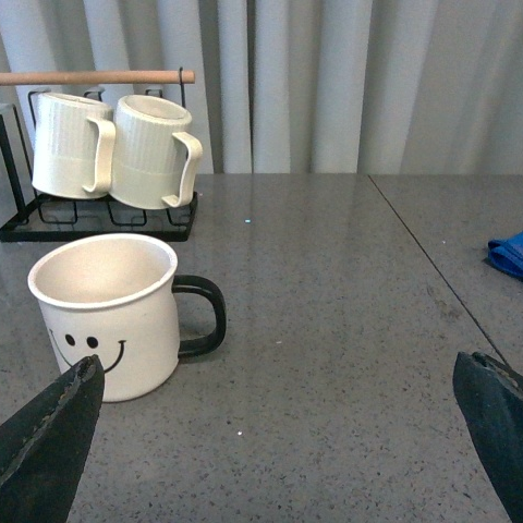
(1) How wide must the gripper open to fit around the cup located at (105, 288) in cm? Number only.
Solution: 11.1
